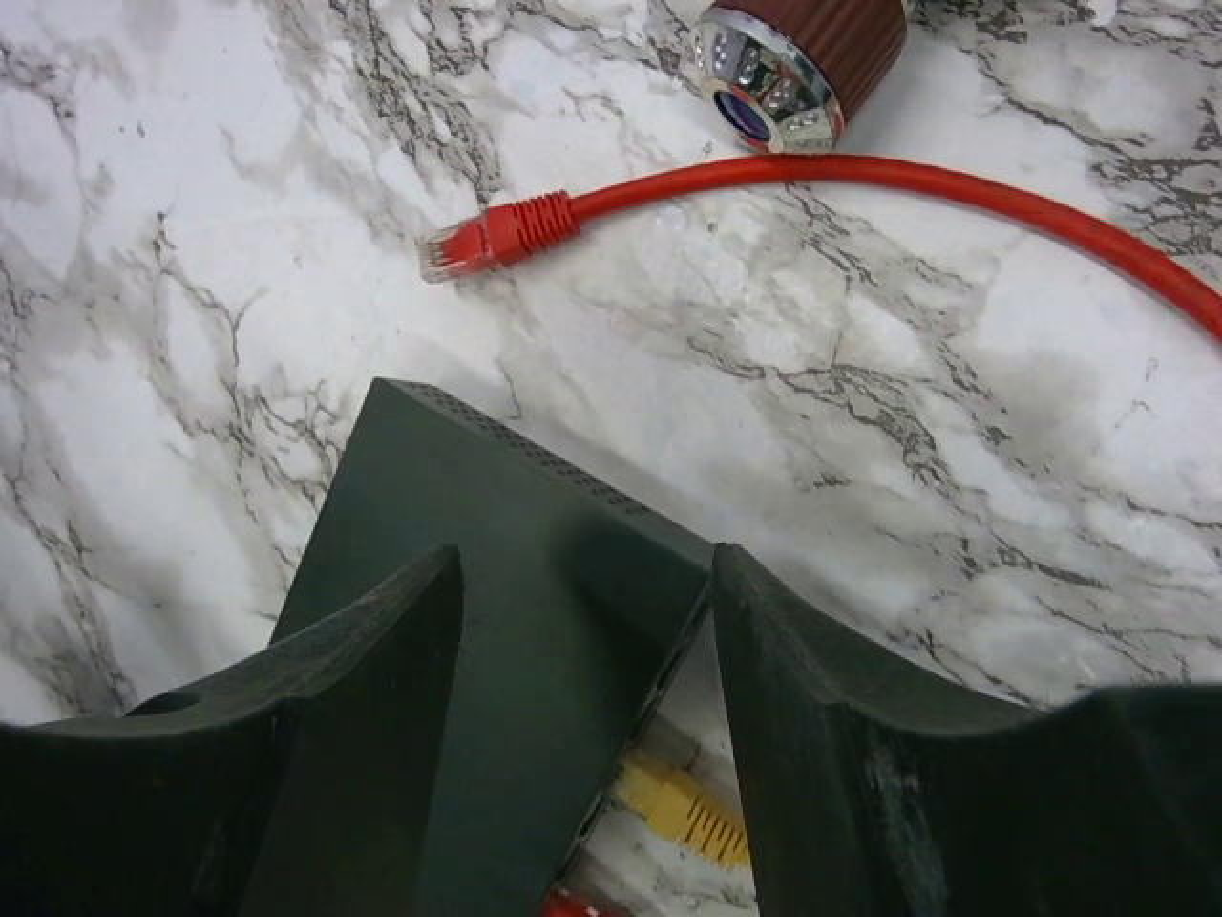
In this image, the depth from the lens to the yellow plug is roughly 17.0 cm.
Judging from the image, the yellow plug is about 3.5 cm long.
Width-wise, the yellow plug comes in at 1.4 cm.
